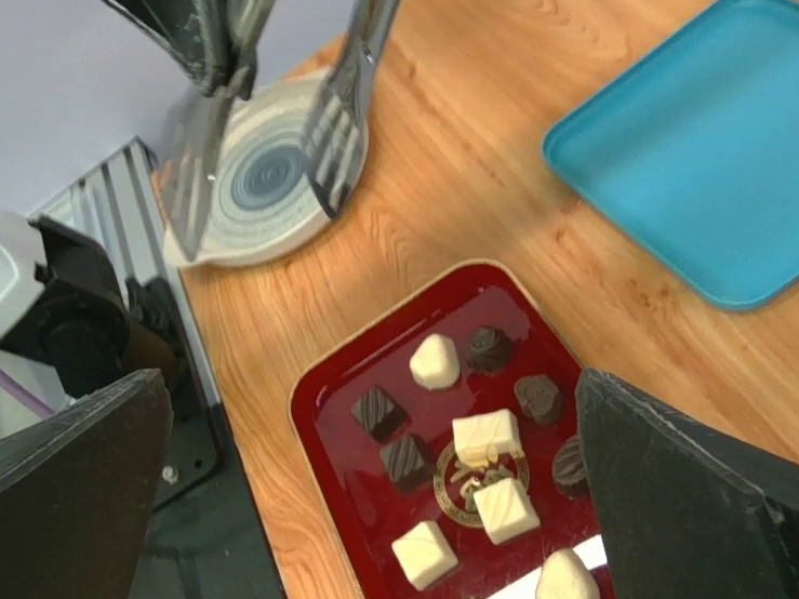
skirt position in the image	Not in view
